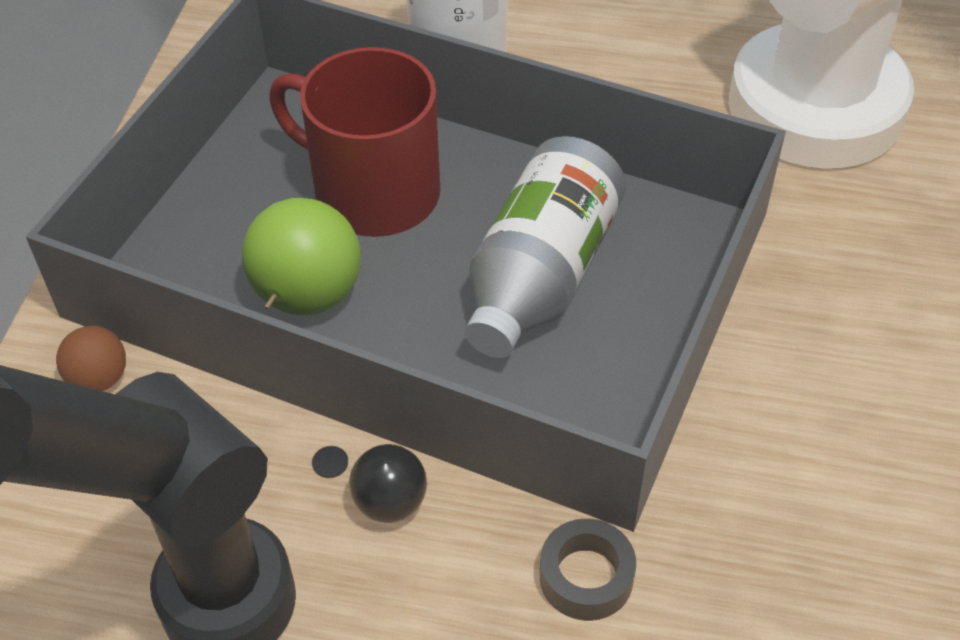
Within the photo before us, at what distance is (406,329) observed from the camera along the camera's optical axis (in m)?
0.80

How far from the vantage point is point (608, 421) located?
756 mm

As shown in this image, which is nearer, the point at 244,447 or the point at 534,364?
the point at 244,447

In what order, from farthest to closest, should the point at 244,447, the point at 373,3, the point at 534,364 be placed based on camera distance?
the point at 373,3 → the point at 534,364 → the point at 244,447

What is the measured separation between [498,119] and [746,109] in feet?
0.56

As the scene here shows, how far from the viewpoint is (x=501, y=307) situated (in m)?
0.75

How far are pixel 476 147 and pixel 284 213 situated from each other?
18.4cm

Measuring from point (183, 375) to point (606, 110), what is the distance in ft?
1.04

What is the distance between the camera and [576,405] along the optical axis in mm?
763

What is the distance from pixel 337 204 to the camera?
0.83 meters

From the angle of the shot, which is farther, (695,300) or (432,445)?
(695,300)

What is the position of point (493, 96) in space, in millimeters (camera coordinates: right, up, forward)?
(9, 151, 878)

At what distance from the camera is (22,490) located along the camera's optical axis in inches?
28.89

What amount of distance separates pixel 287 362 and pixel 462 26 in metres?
0.27

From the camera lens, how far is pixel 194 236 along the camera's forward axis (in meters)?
0.85

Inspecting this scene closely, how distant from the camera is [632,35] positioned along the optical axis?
0.97 metres

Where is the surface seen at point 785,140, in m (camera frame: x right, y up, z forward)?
(0.205, 0.121, 0.873)
